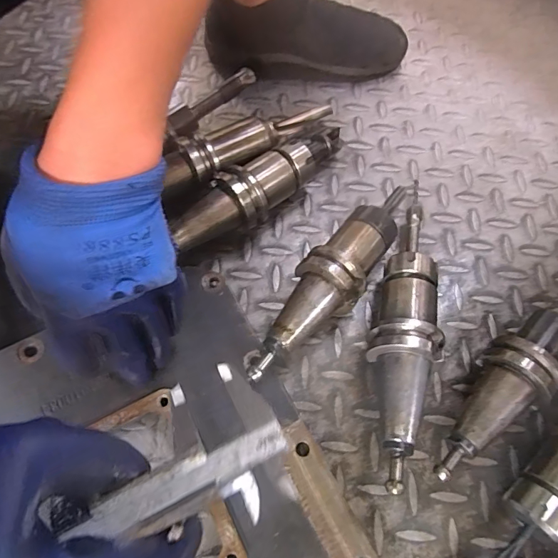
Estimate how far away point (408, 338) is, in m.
0.345
